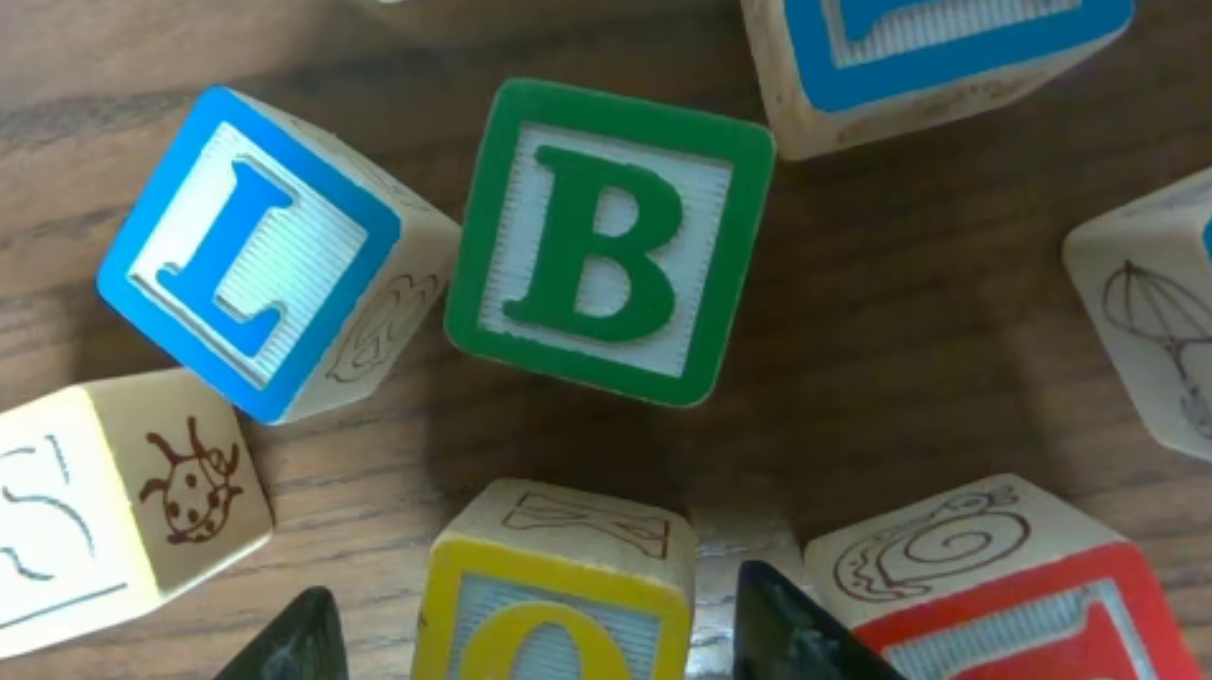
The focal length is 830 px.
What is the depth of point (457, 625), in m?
0.093
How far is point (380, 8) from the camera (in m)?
0.123
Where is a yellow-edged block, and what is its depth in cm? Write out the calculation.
Location: (553, 643)
Edge pixels: (421, 623), (684, 673)
Size in pixels = sqrt((684 - 421)**2 + (673 - 623)**2) = 268 px
Actual size ~ 3.0 cm
Depth = focal length * actual size / size in pixels = 830 * 3.0 / 268 = 9.3 cm
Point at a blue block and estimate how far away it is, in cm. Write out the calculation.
Location: (253, 225)
Edge pixels: (176, 358), (312, 151)
Size in pixels = sqrt((312 - 176)**2 + (358 - 151)**2) = 248 px
Actual size ~ 3.0 cm
Depth = focal length * actual size / size in pixels = 830 * 3.0 / 248 = 10.0 cm
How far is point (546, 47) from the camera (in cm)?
11.8
